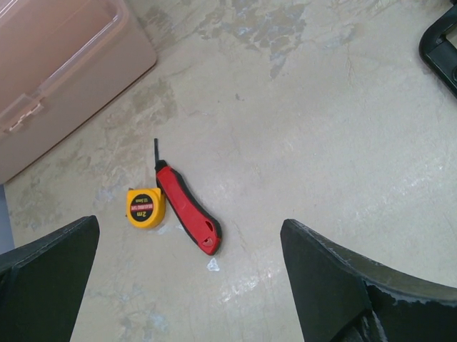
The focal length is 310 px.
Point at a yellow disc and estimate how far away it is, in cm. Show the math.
Location: (144, 199)
Endpoints: (146, 189), (146, 229)
Size in the image = 229 - 189 = 40 px
Physical size ≈ 5.7 cm
Depth = focal length * physical size / size in the image = 310 * 5.7 / 40 = 44.2 cm
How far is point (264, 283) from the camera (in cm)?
37.1
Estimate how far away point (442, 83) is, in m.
0.34
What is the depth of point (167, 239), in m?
0.44
